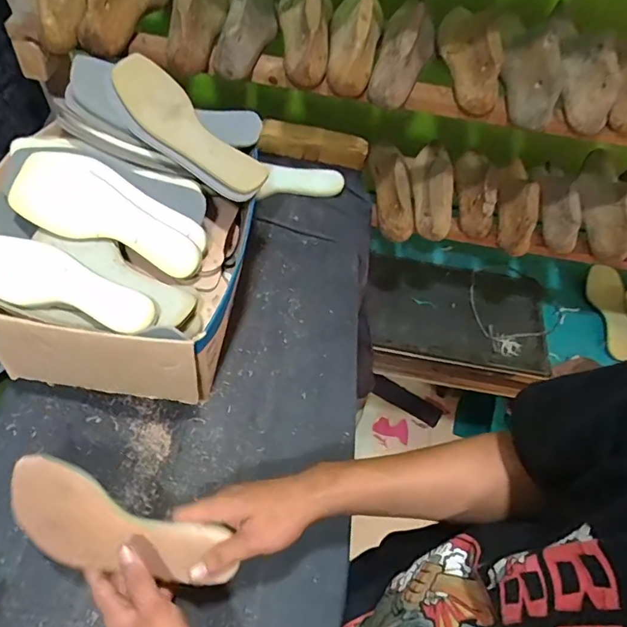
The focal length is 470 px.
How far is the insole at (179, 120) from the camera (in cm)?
59.7
